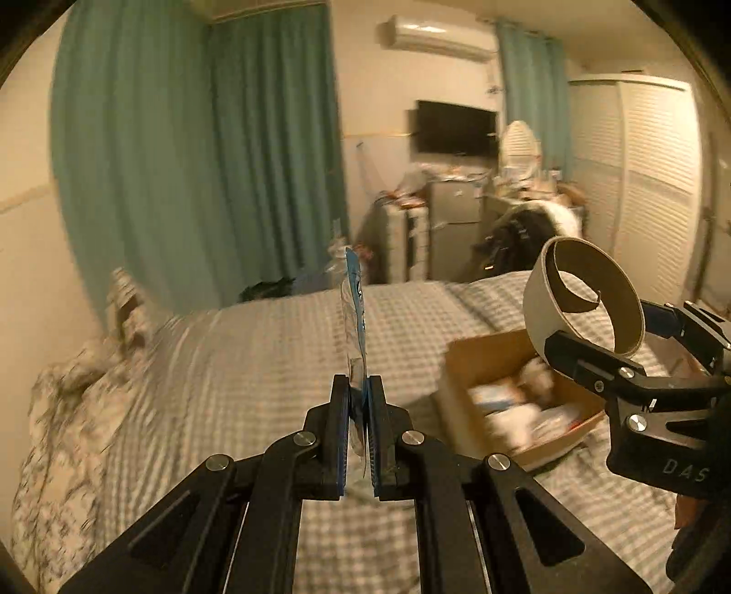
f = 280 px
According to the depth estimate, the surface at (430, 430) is 36.2 centimeters from the camera.
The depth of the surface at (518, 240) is 117.4 centimeters.
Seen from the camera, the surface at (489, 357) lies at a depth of 39.5 centimeters.
